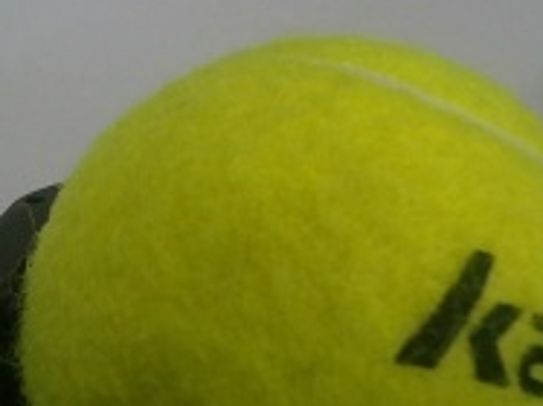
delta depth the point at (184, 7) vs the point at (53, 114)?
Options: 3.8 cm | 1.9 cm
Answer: 3.8 cm
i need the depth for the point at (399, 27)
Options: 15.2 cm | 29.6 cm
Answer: 29.6 cm
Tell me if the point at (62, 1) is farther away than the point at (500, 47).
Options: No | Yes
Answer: No
